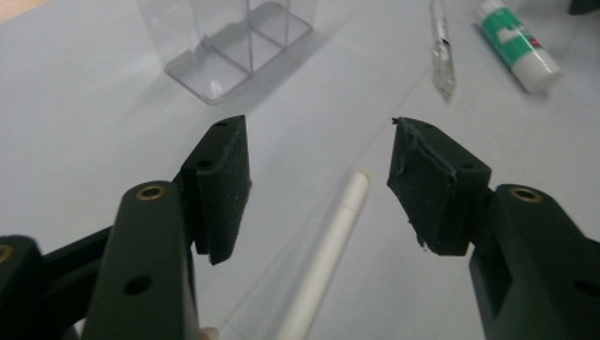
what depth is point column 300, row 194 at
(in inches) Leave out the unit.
7.7

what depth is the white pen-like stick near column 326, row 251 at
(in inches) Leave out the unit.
6.8

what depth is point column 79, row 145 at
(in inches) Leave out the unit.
8.0

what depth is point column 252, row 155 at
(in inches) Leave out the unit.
8.2

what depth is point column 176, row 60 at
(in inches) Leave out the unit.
8.3

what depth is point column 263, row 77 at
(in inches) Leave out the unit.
9.6

